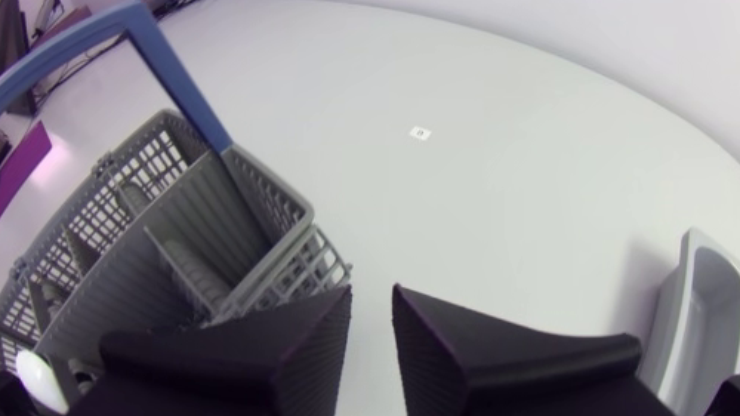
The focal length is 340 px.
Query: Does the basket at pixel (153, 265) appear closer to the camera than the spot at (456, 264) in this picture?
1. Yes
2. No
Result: 1. Yes
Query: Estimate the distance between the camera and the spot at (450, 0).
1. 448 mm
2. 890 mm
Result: 1. 448 mm
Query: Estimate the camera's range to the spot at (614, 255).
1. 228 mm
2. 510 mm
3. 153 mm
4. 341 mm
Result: 1. 228 mm
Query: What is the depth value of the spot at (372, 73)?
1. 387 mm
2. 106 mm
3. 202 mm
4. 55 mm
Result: 1. 387 mm
